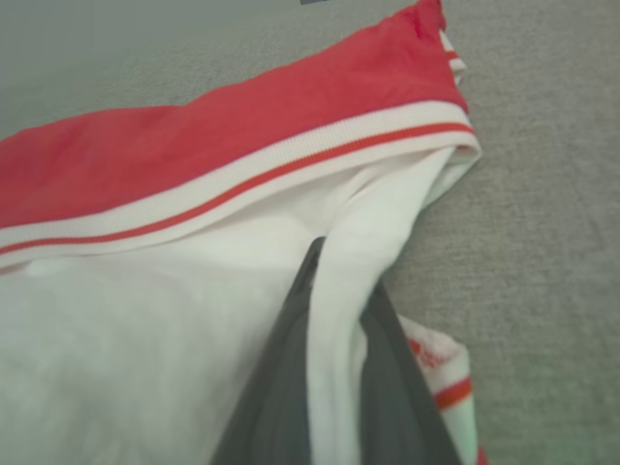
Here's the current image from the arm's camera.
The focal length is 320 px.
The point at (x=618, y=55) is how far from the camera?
I'd say 0.107 metres.
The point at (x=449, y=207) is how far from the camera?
I'd say 0.092 metres.
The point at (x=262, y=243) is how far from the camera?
I'd say 0.104 metres.
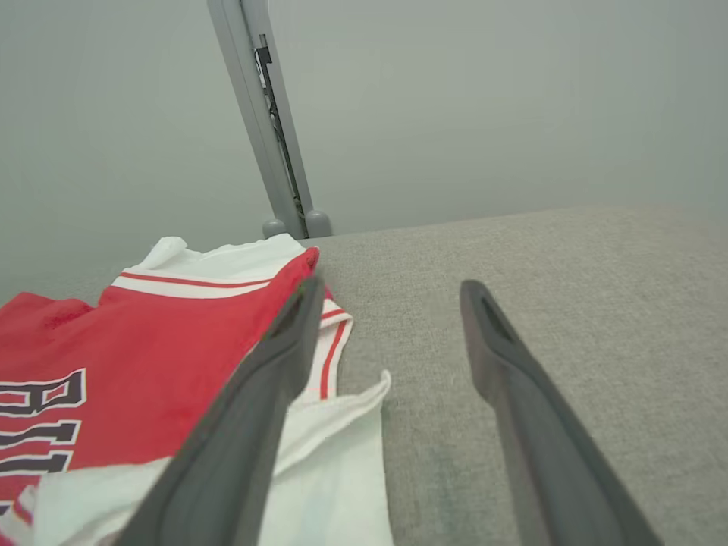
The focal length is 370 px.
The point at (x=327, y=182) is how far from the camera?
I'd say 0.590 metres.
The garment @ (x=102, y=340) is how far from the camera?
I'd say 0.230 metres.
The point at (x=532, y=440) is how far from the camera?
I'd say 0.064 metres.
